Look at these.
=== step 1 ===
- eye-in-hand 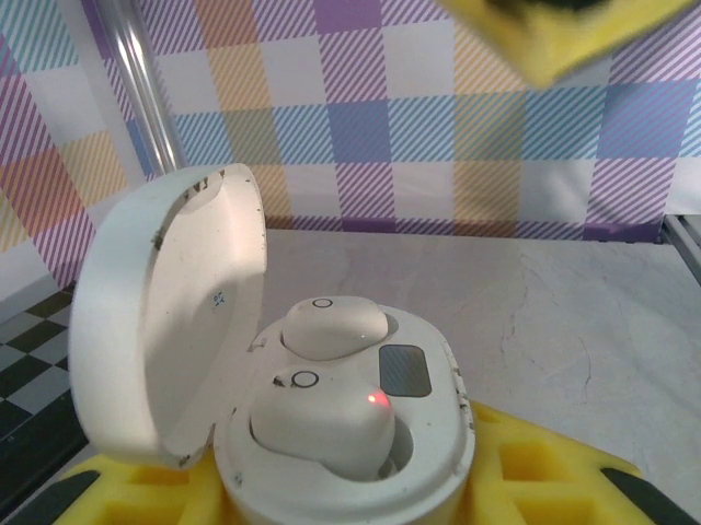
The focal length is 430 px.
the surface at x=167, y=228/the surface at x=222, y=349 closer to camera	surface at x=167, y=228
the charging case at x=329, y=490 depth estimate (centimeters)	5.1
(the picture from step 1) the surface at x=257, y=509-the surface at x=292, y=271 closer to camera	surface at x=257, y=509
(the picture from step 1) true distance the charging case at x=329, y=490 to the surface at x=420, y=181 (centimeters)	60.3
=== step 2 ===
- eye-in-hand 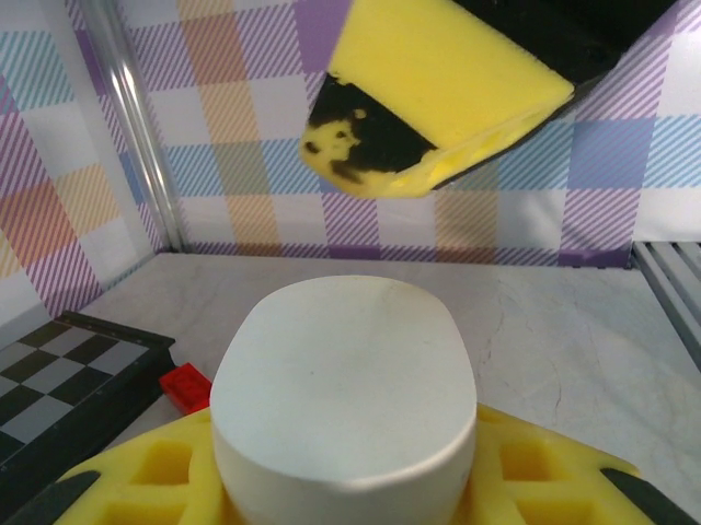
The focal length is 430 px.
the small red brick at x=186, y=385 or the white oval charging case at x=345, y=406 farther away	small red brick
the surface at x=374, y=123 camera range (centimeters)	8.2
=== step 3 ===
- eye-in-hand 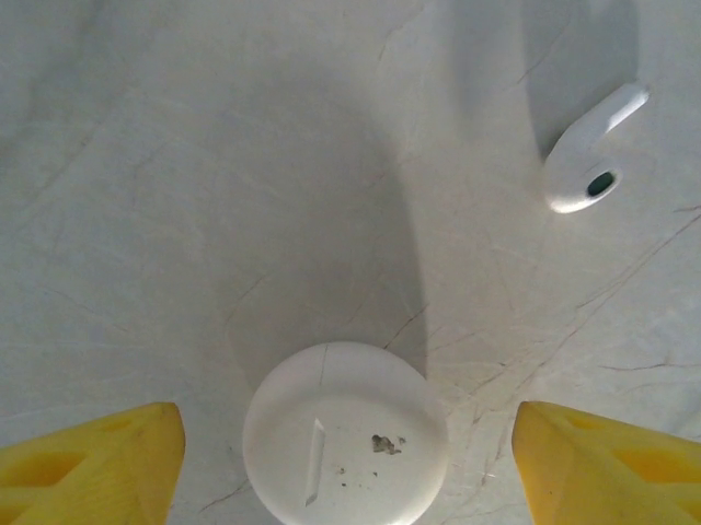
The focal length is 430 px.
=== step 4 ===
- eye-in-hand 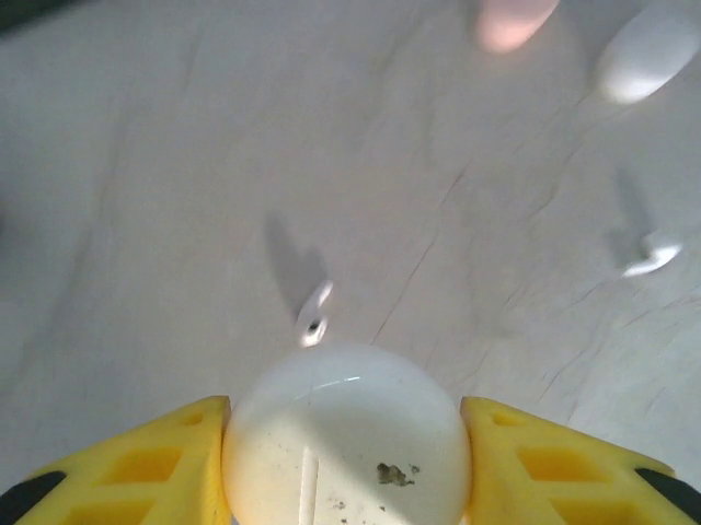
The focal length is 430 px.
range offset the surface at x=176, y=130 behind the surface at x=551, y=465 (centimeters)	16.9
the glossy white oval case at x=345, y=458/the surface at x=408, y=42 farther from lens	surface at x=408, y=42
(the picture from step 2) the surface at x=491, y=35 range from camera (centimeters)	9.4
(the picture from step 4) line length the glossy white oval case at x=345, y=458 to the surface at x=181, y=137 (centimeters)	21.2
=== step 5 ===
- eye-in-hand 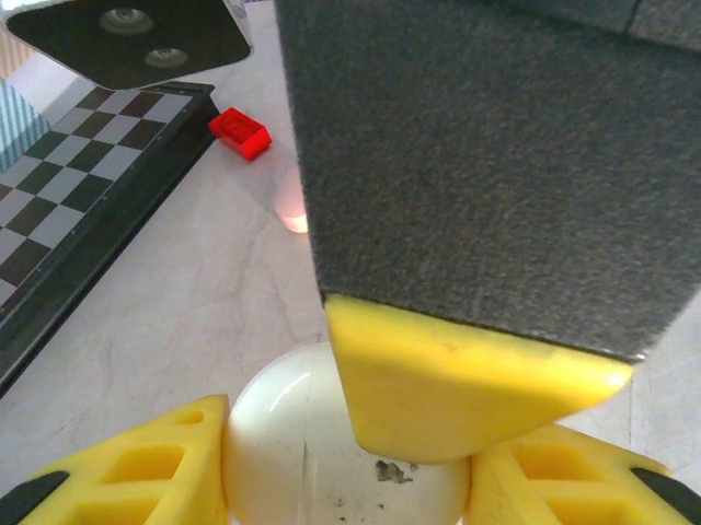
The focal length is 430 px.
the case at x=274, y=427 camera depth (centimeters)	7.6
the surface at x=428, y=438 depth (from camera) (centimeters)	6.2
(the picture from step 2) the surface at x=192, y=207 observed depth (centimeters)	76.2
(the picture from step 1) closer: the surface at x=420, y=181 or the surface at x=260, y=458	surface at x=260, y=458
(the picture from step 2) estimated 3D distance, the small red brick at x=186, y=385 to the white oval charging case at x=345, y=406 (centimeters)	37.2
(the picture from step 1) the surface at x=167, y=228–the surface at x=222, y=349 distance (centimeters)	4.0
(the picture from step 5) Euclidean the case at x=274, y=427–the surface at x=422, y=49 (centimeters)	6.4
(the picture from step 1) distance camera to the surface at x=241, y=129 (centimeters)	67.2
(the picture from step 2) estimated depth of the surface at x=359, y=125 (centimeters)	8.2
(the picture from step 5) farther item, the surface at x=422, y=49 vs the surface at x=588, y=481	surface at x=588, y=481
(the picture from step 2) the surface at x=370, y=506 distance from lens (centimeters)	4.9
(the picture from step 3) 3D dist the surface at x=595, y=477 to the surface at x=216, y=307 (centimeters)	8.9
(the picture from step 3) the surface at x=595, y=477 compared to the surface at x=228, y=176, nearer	surface at x=595, y=477
